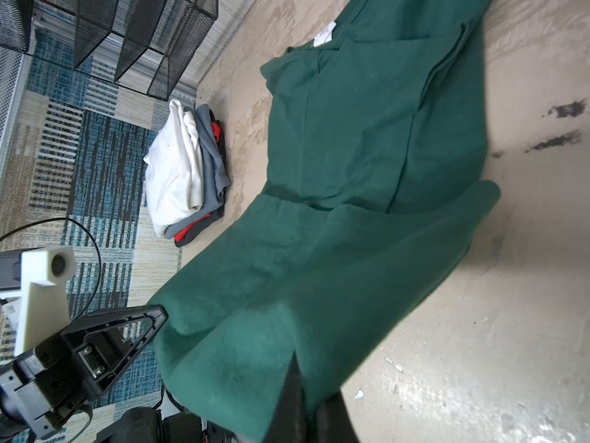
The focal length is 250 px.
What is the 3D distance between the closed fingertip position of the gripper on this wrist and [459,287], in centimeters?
13.9

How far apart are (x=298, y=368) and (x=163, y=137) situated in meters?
0.615

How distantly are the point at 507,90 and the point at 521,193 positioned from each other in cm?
6.9

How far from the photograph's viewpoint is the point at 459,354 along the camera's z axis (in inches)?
6.66

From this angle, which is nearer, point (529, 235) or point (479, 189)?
point (529, 235)

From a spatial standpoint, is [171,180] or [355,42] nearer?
[355,42]

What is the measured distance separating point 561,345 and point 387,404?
130 millimetres

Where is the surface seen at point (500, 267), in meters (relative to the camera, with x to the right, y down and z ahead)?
(0.135, 0.028, 0.156)

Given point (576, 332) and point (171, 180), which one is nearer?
point (576, 332)

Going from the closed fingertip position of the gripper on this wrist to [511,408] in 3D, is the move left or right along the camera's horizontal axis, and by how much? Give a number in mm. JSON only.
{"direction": "right", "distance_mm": 128}

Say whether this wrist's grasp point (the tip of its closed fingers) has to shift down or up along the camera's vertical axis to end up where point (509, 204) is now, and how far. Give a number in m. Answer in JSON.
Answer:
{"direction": "up", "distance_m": 0.060}

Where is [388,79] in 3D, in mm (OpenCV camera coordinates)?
(89, -125, 228)

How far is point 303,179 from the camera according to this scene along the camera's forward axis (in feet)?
1.002

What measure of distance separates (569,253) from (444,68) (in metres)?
0.149

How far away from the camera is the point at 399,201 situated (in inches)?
8.24

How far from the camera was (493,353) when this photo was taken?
0.505 feet

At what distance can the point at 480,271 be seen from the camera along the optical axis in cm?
16.4

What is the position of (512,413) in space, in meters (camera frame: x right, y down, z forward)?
(0.133, 0.109, 0.144)

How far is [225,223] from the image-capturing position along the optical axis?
0.500 metres

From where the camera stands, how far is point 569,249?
132 mm

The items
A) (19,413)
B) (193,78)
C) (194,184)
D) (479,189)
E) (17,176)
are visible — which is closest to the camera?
(479,189)

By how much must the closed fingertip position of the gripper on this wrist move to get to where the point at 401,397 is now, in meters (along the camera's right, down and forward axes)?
(0.082, 0.084, 0.103)

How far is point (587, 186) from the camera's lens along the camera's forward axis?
0.423 ft

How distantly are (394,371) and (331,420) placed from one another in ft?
0.582

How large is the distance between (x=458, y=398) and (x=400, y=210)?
0.435 feet

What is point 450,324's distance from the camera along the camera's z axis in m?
0.176

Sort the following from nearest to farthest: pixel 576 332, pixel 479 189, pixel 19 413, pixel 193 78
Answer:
pixel 576 332
pixel 479 189
pixel 19 413
pixel 193 78
